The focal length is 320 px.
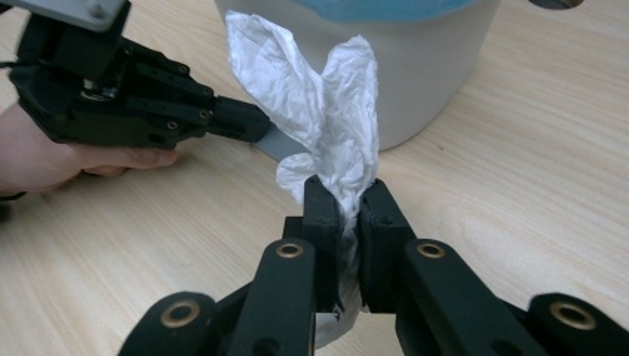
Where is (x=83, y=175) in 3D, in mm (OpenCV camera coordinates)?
(-189, -2, 263)

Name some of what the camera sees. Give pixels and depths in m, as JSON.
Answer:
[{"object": "crumpled white tissue", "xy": [327, 111], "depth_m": 0.096}]

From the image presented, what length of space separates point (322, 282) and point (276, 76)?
0.058 metres

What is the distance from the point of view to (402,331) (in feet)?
0.239

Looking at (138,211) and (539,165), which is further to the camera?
(138,211)

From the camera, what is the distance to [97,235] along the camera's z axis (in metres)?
0.233

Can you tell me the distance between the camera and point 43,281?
0.220 meters

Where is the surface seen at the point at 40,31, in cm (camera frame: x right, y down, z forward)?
(-12.2, -6.5, 14.4)

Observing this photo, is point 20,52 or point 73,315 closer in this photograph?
point 20,52

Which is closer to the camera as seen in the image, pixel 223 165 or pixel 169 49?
pixel 223 165

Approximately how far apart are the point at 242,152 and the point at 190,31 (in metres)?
0.182

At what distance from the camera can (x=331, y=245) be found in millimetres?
78

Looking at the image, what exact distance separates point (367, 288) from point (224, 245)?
0.156 m

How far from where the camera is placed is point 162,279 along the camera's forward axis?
0.688 ft

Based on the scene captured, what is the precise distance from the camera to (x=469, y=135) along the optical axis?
23.6cm

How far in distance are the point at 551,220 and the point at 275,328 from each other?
213mm

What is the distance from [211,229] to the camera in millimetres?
224

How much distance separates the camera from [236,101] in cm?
22.2
